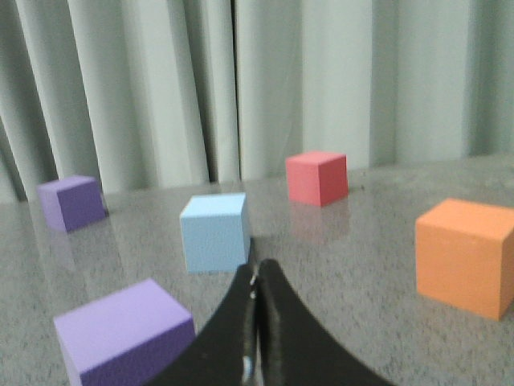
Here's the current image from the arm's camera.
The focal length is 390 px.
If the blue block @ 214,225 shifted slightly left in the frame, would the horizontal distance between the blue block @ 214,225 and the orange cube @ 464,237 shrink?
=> no
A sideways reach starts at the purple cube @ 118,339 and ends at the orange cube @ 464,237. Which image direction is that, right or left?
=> right
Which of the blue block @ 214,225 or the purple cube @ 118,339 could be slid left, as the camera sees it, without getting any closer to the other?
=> the purple cube
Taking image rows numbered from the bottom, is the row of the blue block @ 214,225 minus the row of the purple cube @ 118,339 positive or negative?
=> positive
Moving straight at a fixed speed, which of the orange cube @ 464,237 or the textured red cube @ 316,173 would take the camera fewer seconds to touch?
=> the orange cube
